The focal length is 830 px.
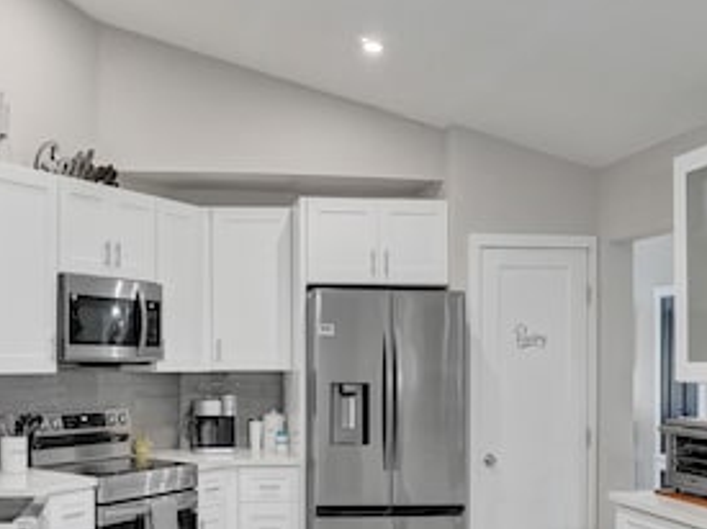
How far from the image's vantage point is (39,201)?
354cm

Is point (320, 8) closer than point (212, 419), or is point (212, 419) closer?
point (320, 8)

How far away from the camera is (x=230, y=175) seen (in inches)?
186

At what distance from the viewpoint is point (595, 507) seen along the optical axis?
4.72 meters

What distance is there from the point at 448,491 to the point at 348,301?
3.63 ft

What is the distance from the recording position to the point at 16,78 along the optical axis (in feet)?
12.6

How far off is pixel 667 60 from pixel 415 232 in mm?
1537

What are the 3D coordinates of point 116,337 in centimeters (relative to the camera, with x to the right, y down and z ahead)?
(-113, 35, 383)

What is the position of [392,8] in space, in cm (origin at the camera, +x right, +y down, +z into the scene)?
(13, -104, 362)

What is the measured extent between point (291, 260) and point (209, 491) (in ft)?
4.40

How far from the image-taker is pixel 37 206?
11.6 feet

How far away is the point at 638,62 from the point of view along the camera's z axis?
11.9ft

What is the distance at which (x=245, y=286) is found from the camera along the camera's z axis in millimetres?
4610

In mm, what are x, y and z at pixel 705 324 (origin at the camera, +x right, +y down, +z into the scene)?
(1279, 243, 3467)

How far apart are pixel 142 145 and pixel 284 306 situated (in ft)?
3.91

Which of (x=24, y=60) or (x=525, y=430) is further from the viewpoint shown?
(x=525, y=430)

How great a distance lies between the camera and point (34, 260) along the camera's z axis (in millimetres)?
3492

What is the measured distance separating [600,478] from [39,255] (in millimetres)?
3164

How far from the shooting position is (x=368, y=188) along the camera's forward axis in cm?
511

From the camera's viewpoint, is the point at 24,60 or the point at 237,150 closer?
the point at 24,60

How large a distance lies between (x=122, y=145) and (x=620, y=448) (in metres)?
3.13
